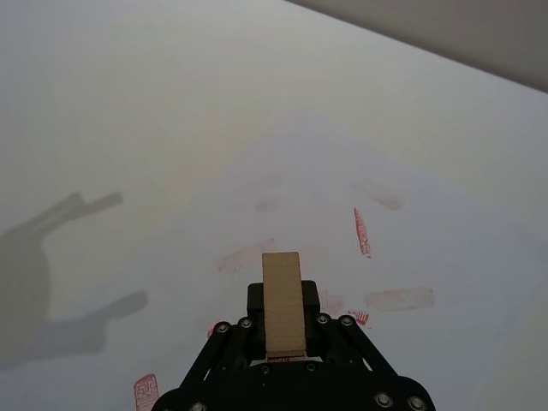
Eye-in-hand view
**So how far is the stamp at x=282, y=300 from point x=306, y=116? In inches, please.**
7.3in

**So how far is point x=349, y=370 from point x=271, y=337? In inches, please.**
1.8in

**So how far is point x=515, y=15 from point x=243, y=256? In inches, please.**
11.5in

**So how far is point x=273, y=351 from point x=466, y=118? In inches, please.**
10.0in

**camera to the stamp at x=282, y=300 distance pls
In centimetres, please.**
15.6cm

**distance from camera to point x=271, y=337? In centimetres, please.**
15.0cm

